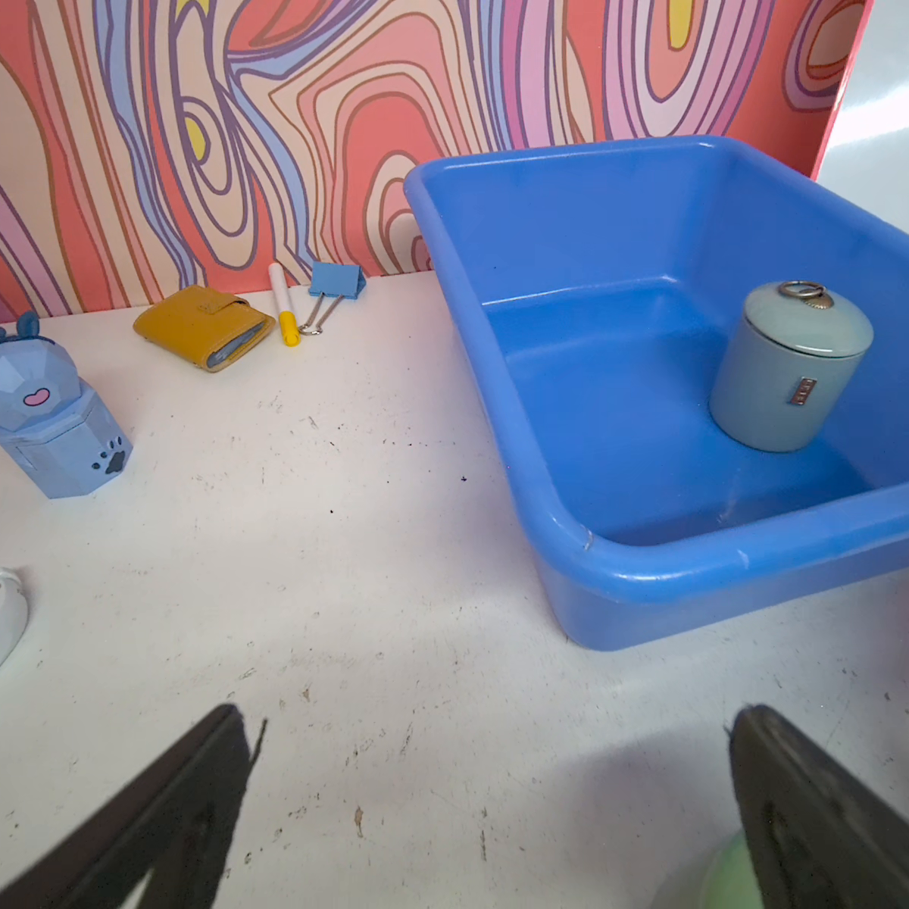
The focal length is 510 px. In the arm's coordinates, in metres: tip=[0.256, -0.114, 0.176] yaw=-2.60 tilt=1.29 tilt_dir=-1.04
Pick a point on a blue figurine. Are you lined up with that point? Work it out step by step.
Blue figurine: at (40, 426)
Going straight down, the gripper lands at: (486, 895)
Offset right in the picture ≈ -0.277 m
Offset up in the picture ≈ 0.205 m
Picture right, in the arm's axes = (cos(yaw), sin(yaw)) = (cos(-2.60), sin(-2.60)) = (-0.857, -0.516)
Picture up, in the arm's axes = (-sin(yaw), cos(yaw)) = (0.516, -0.857)
Move = offset right × picture right + offset up × picture up = -0.277 × (-0.857, -0.516) + 0.205 × (0.516, -0.857) = (0.343, -0.033) m
Goal = tip + move = (0.256, -0.114) + (0.343, -0.033) = (0.599, -0.147) m
Length of the move = √(0.343² + (-0.033)²) = 0.345 m
Lined up (within 0.02 m)? 0.345 ≥ 0.02, so no
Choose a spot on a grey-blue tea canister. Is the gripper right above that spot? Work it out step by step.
Grey-blue tea canister: at (790, 369)
Going straight down, the gripper lands at: (486, 895)
Offset right in the picture ≈ 0.195 m
Offset up in the picture ≈ 0.233 m
Picture right, in the arm's axes = (cos(yaw), sin(yaw)) = (cos(-2.60), sin(-2.60)) = (-0.857, -0.516)
Picture up, in the arm's axes = (-sin(yaw), cos(yaw)) = (0.516, -0.857)
Move = offset right × picture right + offset up × picture up = 0.195 × (-0.857, -0.516) + 0.233 × (0.516, -0.857) = (-0.047, -0.300) m
Goal = tip + move = (0.256, -0.114) + (-0.047, -0.300) = (0.209, -0.414) m
Length of the move = √((-0.047)² + (-0.300)²) = 0.304 m
Lined up (within 0.02 m)? 0.304 ≥ 0.02, so no
